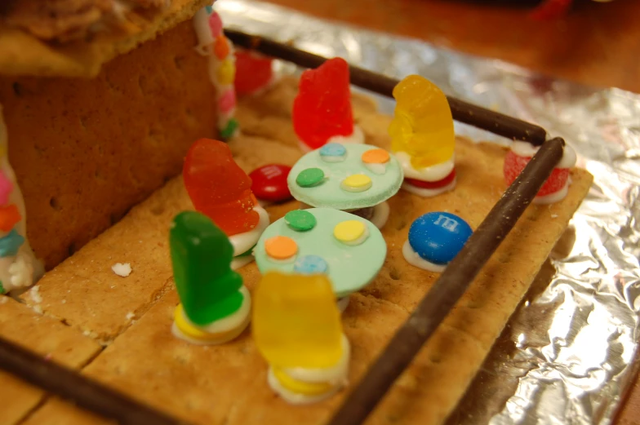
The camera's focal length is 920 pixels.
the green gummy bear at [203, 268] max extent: 2.0 centimetres.
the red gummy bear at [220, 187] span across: 1.2 centimetres.
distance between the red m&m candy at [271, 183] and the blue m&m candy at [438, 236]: 4.3 centimetres.
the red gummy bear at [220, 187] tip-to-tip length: 2.0 centimetres.
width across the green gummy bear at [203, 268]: 1.1 centimetres.
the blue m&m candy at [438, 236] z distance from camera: 18.7 centimetres.
